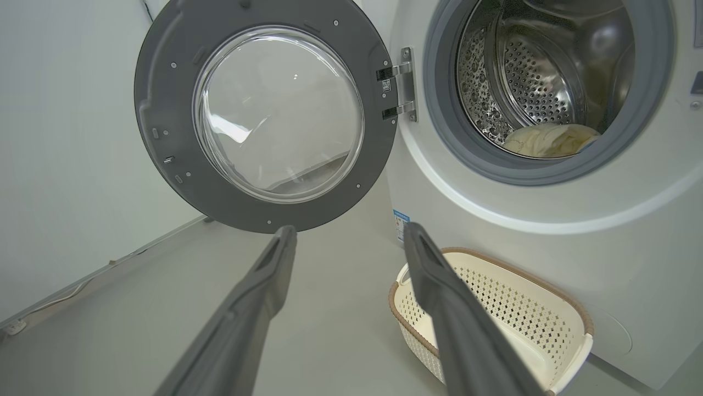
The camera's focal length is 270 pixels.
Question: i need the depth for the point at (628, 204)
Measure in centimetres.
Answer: 32.2 cm

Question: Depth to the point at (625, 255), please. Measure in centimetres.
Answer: 33.6 cm

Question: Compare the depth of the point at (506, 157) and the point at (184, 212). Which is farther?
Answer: The point at (184, 212)

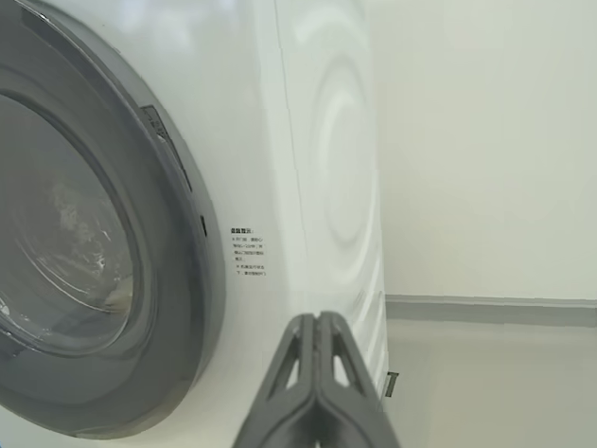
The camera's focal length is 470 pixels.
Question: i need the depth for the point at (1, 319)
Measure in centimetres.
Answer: 58.2 cm

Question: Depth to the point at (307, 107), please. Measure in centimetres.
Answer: 43.5 cm

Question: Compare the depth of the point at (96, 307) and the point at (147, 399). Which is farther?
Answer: The point at (96, 307)

